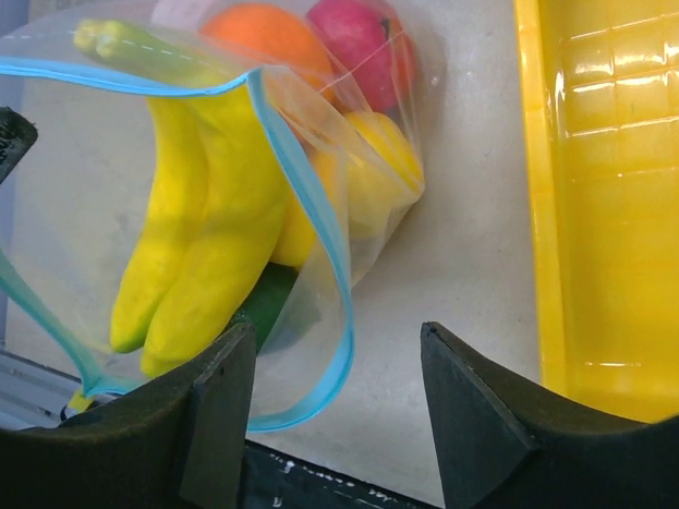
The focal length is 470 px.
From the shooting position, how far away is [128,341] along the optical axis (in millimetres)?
243

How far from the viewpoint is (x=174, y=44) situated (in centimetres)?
14.5

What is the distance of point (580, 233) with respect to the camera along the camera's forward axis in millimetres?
276

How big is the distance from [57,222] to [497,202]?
44.7 cm

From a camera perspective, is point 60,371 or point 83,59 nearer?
point 83,59

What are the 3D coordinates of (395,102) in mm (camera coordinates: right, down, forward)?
(35, -94, 294)

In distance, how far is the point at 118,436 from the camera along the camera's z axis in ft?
0.201

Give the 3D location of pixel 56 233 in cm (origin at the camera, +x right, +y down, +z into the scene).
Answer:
(-30.0, -2.2, 50.0)

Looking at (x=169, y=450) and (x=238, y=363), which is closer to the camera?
(x=169, y=450)

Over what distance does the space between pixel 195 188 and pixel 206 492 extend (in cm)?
14.9

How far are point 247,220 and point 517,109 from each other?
0.631 feet

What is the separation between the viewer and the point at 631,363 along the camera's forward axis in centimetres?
26.4

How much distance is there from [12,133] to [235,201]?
0.260ft

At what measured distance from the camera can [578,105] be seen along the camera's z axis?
0.277 meters

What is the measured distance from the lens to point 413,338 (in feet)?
1.064

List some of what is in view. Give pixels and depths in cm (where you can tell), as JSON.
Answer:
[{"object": "zipper", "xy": [346, 339]}, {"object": "red fruit", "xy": [365, 35], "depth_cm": 26.8}, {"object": "yellow fruit", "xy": [382, 154], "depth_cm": 24.7}]

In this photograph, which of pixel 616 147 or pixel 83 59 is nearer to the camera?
pixel 83 59

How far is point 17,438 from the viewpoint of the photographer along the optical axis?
4.2 centimetres
